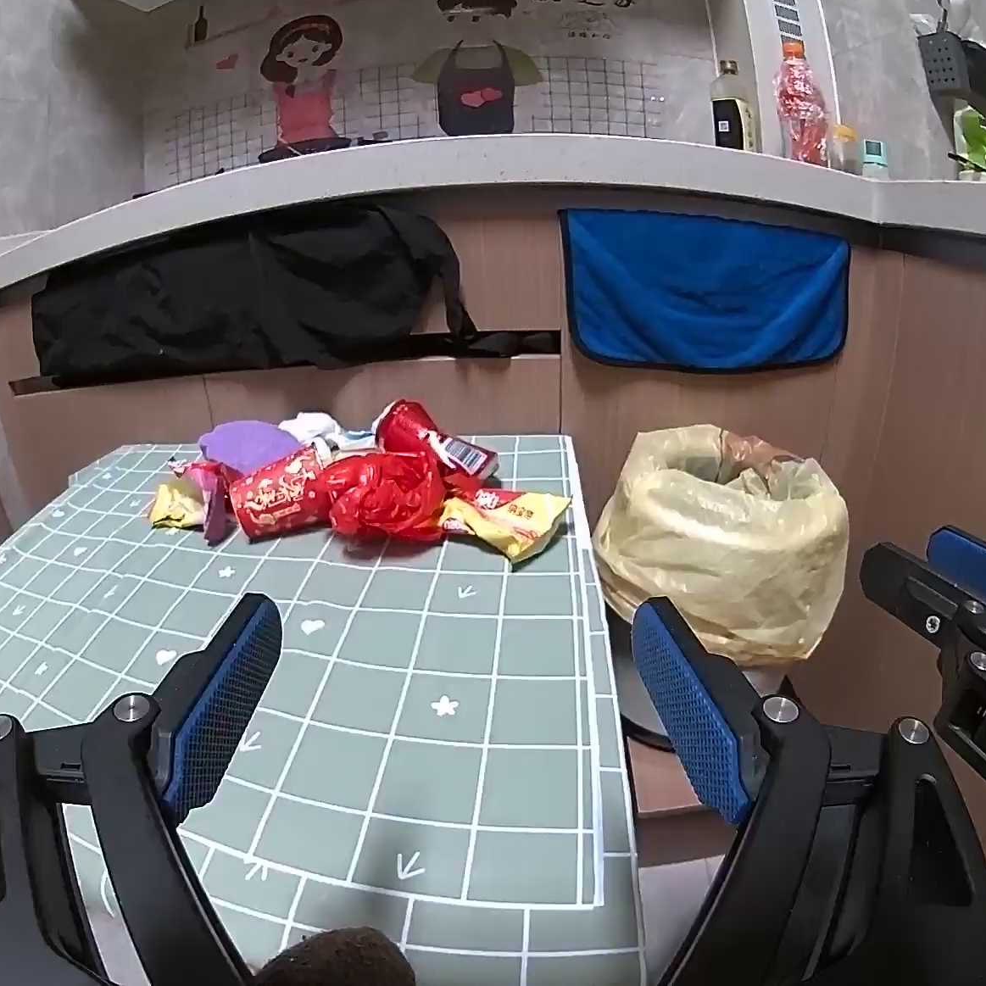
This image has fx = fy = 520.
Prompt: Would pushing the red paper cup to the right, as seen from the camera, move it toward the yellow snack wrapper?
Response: yes

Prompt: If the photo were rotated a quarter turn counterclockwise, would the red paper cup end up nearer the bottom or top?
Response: bottom

